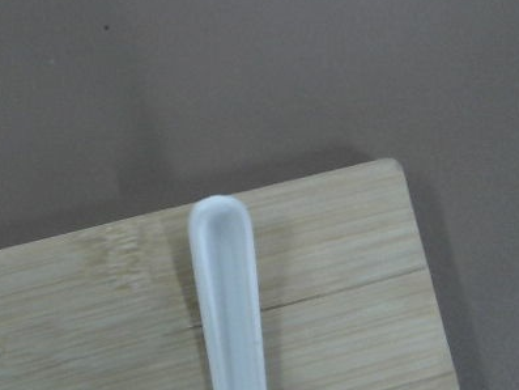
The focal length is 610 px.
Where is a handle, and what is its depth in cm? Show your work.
Position in the image: (234, 340)
Edge pixels: (206, 345), (261, 338)
Span in pixels = √((261 − 206)² + (345 − 338)²) = 55 px
True span ≈ 1.5 cm
Depth = focal length × true span ÷ span in pixels = 610 × 1.5 ÷ 55 = 16.6 cm
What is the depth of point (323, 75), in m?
0.194
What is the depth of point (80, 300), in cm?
16.9
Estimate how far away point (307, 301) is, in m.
0.173
